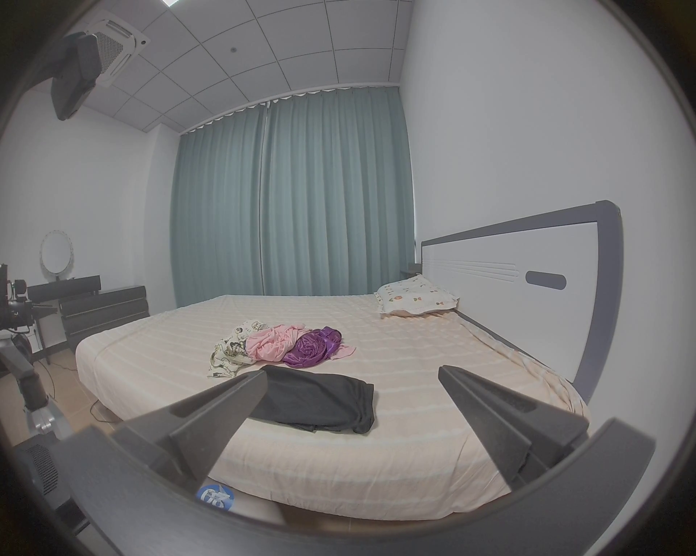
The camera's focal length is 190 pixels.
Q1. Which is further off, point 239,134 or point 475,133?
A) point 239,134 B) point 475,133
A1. A

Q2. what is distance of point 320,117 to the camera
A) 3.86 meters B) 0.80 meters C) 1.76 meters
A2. C

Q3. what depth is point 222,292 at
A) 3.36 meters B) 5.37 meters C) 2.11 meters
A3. C

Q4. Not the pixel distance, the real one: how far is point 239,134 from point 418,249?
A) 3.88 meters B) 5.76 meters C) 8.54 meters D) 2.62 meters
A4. D

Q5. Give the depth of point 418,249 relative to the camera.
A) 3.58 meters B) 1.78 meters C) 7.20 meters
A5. B

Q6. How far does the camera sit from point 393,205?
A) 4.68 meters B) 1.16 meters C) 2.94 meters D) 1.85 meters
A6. D

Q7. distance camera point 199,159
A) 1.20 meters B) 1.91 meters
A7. B

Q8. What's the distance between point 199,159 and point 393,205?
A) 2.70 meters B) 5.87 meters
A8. A

